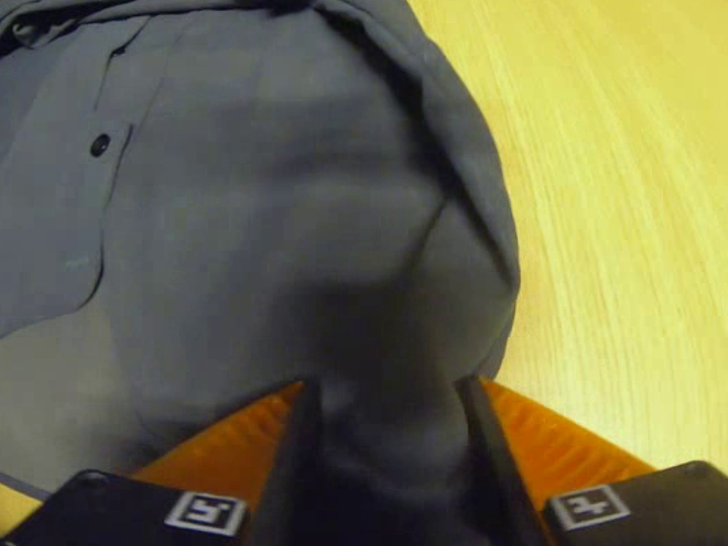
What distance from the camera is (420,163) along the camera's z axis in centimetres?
18.3

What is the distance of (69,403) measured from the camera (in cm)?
14.9

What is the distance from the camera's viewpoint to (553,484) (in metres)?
0.083

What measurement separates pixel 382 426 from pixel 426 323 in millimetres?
45

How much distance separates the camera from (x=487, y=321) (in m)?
0.153

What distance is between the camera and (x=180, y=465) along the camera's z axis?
0.093 m

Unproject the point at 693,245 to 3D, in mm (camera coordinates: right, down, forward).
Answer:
(156, -8, 164)

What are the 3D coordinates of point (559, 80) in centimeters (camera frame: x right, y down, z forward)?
(11.2, -12.1, 20.7)

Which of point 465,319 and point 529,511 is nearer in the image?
point 529,511

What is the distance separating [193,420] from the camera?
0.482 feet

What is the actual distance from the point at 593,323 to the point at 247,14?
0.297 metres

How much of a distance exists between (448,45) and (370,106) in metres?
0.080

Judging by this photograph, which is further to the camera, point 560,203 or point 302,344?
point 560,203

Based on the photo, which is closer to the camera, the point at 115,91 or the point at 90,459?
the point at 90,459

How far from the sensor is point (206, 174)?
7.49 inches

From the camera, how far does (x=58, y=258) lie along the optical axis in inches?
6.93

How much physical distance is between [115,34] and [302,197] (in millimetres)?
240

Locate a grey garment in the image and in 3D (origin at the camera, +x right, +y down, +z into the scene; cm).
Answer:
(218,170), at (-6.9, -5.3, 19.0)
